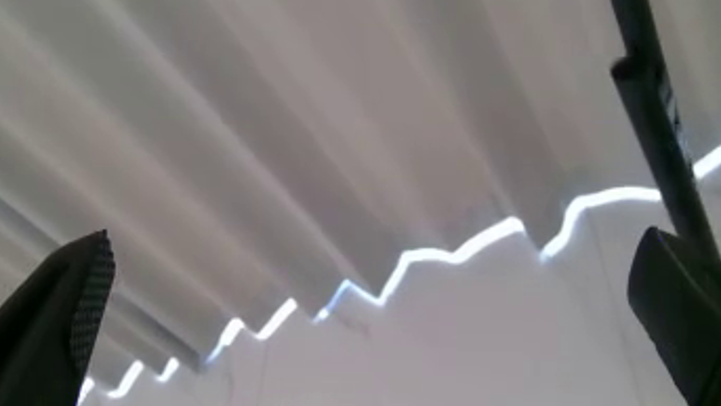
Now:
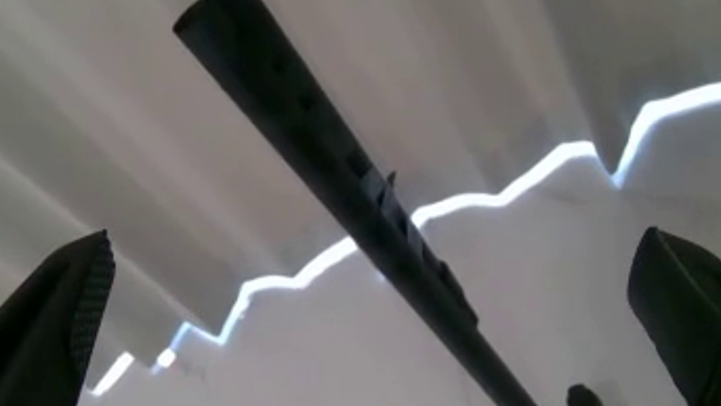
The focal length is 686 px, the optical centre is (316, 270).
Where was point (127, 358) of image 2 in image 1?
[291, 306]
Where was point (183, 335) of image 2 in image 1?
[343, 292]
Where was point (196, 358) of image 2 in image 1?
[356, 314]
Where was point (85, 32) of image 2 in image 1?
[319, 25]
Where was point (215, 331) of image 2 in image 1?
[375, 292]
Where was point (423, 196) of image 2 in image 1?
[583, 187]
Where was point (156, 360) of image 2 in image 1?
[318, 312]
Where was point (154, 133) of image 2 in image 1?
[358, 114]
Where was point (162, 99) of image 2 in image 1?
[373, 86]
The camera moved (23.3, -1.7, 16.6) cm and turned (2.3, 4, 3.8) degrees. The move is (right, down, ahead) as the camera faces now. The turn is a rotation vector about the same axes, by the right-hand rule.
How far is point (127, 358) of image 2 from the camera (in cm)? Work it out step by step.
Match in image 1: (291, 306)
Lens distortion: small
Corrected for the turn = (291, 306) rotated by (-2.3, -4, -3.8) degrees = (246, 337)
Disparity in x = 246 − 127 = 119 px
Pixels from centre = 246 − 316 = -70 px
Depth = (focal length × move right − pixels from centre × move ahead) ÷ disparity = (686 × 23.3 − (-70) × 16.6) ÷ 119 = (15983.8 − (-1162)) ÷ 119 = 17145.8 ÷ 119 = 144.1 cm
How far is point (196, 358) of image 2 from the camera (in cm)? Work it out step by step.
Match in image 1: (356, 314)
Lens distortion: small
Corrected for the turn = (356, 314) rotated by (-2.3, -4, -3.8) degrees = (312, 340)
Disparity in x = 312 − 196 = 116 px
Pixels from centre = 312 − 316 = -4 px
Depth = (focal length × move right − pixels from centre × move ahead) ÷ disparity = (686 × 23.3 − (-4) × 16.6) ÷ 116 = (15983.8 − (-66.4)) ÷ 116 = 16050.2 ÷ 116 = 138.4 cm
